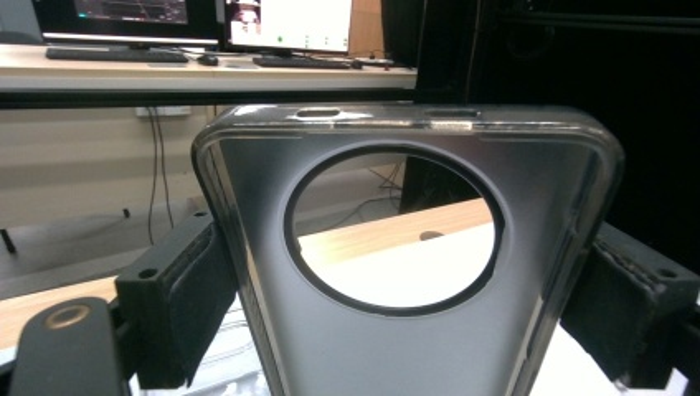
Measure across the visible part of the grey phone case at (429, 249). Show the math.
Actual span ≈ 7.2 cm
Edge pixels: (231, 249), (586, 249)
Apparent span = 586 - 231 = 355 px
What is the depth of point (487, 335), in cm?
8.3
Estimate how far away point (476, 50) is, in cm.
137.7
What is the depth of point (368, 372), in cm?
9.2
